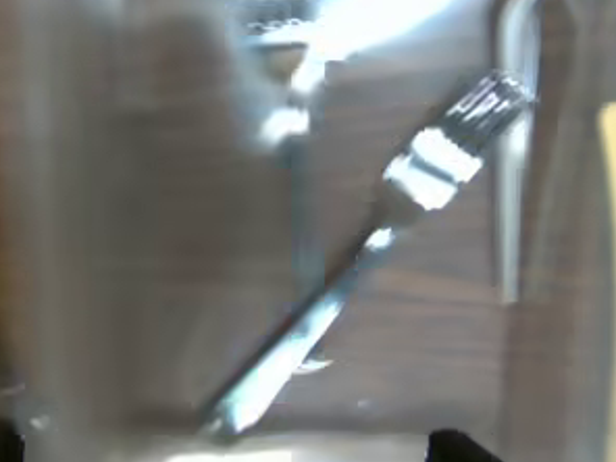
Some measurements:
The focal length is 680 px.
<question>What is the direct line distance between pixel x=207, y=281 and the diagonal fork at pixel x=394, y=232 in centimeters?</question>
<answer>roughly 8.1 cm</answer>
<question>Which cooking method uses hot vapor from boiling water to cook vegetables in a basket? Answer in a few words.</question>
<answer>Steaming</answer>
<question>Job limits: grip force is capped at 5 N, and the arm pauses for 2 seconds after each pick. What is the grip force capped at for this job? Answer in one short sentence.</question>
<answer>The grip force is capped at 5 N.</answer>
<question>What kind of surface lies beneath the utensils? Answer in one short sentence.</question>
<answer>They are over a brown surface that looks like wood.</answer>
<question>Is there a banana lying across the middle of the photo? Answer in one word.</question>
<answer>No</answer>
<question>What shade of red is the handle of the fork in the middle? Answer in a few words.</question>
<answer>It isn't red; it's silver.</answer>
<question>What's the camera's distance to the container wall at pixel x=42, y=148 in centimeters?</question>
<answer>roughly 26.3 cm</answer>
